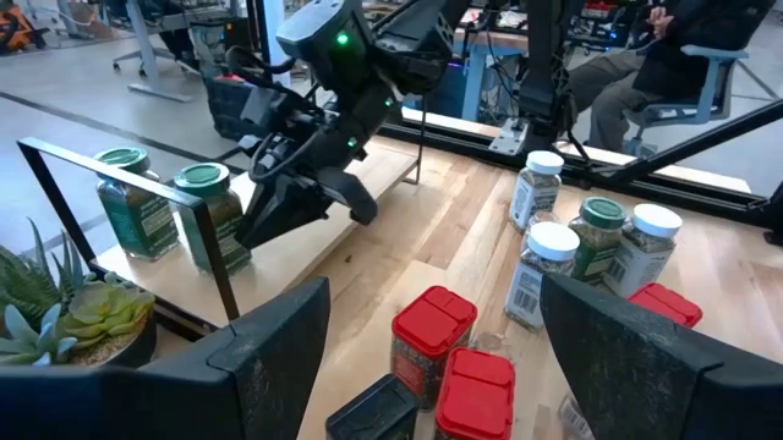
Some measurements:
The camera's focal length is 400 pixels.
Between the claim that the green-lidded spice jar at [596, 225] is further left than the potted plant at [86, 315] and the claim that the potted plant at [86, 315] is further left than the green-lidded spice jar at [596, 225], which is mistaken, the first claim or the second claim?
Options: the second claim | the first claim
the first claim
If this photo were rotated 180 degrees, which would then sit nearer the bottom edge, the potted plant at [86, 315] or the green-lidded spice jar at [596, 225]?
Options: the potted plant | the green-lidded spice jar
the green-lidded spice jar
If a text caption were centered exactly between the green-lidded spice jar at [596, 225] and the potted plant at [86, 315], on which side of the caption would the green-lidded spice jar at [596, 225] be: left or right?
Options: left | right
right
